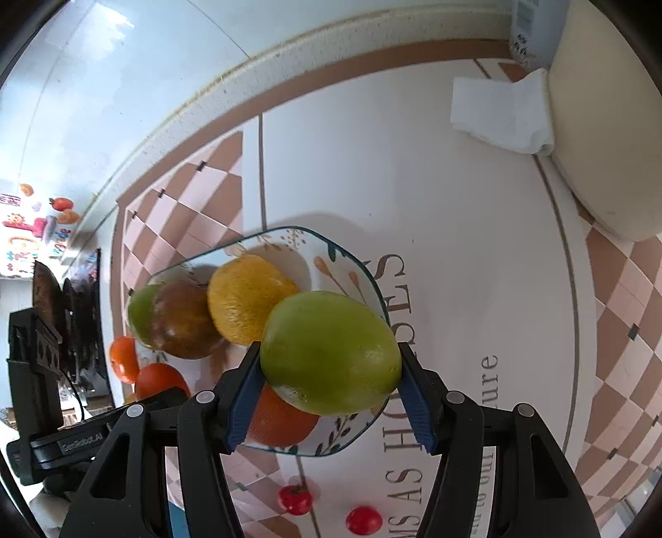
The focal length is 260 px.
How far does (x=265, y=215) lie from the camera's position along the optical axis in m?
0.201

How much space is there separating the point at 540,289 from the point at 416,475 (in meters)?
0.159

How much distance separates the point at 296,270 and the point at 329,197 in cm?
6.0

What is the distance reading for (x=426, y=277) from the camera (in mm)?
154

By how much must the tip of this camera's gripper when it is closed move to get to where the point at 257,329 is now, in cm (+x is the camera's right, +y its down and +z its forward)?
(-4.2, -0.9, 1.1)

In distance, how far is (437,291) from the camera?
151 mm

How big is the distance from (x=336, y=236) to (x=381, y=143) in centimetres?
8.0

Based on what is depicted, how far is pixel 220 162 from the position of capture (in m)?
0.228

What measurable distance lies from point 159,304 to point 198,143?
0.208 m

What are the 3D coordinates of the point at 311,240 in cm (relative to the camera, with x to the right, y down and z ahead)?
(-1.1, -2.5, 15.4)

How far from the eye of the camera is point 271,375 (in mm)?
93

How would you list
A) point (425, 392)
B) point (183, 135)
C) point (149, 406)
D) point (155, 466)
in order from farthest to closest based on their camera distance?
point (183, 135), point (149, 406), point (425, 392), point (155, 466)

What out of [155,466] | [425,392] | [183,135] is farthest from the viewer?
[183,135]

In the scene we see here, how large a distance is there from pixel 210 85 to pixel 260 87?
0.057m

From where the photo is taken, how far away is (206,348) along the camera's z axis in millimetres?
167

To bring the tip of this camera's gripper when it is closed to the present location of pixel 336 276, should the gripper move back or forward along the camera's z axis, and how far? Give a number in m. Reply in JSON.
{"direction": "forward", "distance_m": 0.027}

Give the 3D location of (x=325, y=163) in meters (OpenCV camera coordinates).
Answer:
(-0.003, -0.091, 0.185)

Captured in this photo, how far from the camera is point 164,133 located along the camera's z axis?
0.750ft

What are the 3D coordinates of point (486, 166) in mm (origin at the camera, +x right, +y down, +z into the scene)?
(110, -80, 142)

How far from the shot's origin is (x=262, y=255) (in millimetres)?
173

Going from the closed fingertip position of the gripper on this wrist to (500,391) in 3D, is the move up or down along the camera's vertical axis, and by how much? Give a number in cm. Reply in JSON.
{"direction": "down", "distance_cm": 3.6}

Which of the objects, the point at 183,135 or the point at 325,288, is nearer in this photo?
the point at 325,288

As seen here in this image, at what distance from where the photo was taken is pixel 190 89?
7.45 inches

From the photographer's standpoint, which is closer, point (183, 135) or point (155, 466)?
point (155, 466)

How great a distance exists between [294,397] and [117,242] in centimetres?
41.8

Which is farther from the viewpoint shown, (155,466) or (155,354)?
(155,354)

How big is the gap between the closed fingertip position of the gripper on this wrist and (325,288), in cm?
4.8
